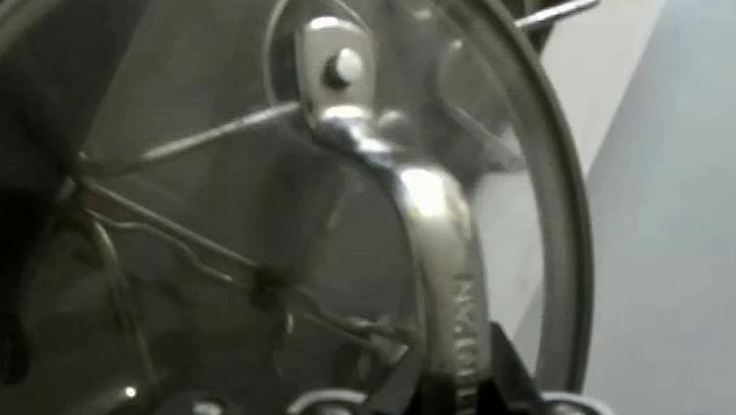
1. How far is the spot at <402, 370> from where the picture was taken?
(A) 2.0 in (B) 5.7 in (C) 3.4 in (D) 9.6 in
B
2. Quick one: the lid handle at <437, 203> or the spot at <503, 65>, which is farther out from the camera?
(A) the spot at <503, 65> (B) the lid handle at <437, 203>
A
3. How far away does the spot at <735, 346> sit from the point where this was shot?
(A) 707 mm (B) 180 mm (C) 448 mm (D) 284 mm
C
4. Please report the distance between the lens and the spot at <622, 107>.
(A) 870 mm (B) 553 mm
B
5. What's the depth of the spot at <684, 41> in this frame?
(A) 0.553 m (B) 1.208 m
A
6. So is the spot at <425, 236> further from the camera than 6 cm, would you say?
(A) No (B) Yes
B
